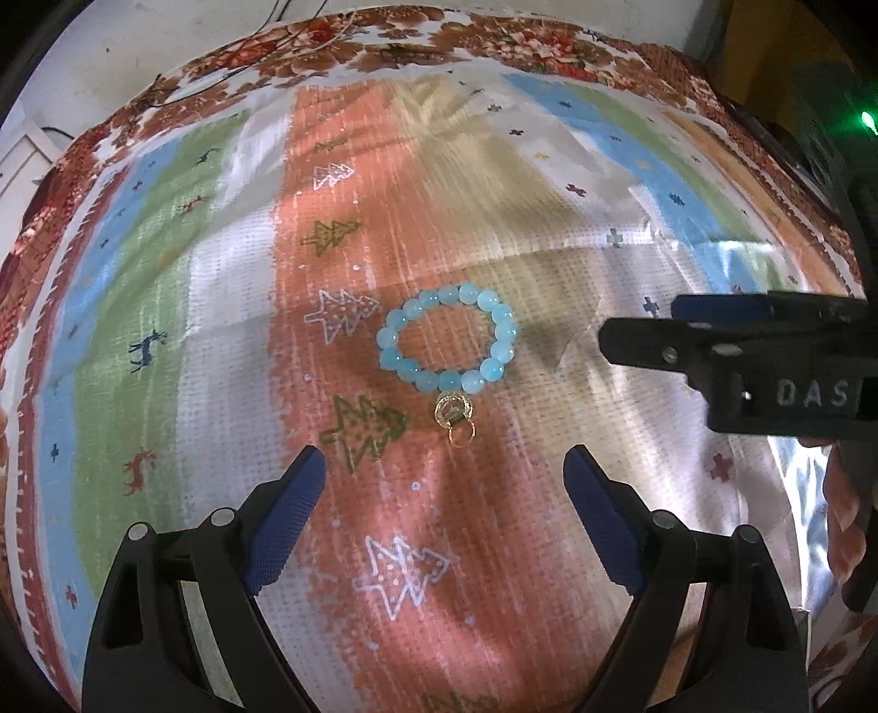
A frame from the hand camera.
Question: Whats the length of the gold charm near column 452, row 412
A rough figure will do.
Answer: From one end to the other, the gold charm near column 452, row 412 is roughly 1 inch.

